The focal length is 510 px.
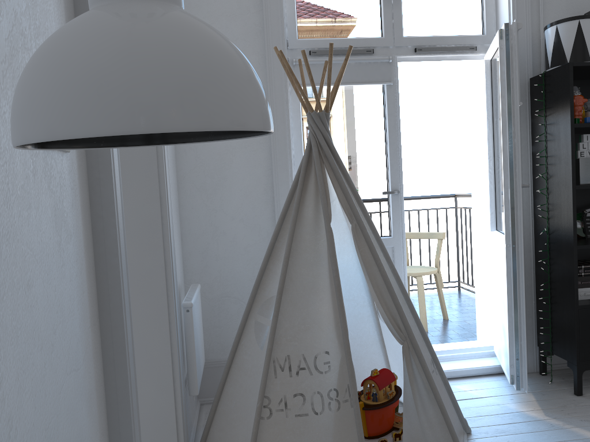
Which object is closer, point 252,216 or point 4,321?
point 4,321

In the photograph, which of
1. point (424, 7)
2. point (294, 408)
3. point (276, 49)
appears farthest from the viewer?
point (424, 7)

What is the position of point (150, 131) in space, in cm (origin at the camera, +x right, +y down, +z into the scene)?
(-9, -6, 32)

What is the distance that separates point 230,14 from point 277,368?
6.07 feet

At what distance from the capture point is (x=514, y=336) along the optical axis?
2.51 meters

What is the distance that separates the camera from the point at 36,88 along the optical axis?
1.09ft

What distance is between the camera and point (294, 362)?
190cm

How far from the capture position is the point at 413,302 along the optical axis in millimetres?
4810

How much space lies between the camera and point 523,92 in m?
2.86

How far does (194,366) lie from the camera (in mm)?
2117

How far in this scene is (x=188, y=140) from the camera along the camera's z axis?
512mm

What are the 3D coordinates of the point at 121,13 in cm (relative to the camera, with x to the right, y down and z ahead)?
(-12, -14, 35)

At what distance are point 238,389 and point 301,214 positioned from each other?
757mm

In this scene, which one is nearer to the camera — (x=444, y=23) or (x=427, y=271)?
(x=444, y=23)

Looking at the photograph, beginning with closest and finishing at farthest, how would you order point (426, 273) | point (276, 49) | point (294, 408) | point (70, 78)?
point (70, 78) → point (294, 408) → point (276, 49) → point (426, 273)

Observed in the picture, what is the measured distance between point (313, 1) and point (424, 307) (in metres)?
2.28

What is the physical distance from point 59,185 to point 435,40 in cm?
260

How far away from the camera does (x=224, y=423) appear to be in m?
2.09

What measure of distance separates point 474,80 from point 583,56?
80cm

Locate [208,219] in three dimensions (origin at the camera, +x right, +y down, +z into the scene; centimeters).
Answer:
(-46, -3, 273)

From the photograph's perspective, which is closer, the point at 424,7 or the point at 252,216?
the point at 252,216

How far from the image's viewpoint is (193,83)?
332mm

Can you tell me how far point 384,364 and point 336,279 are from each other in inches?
36.0
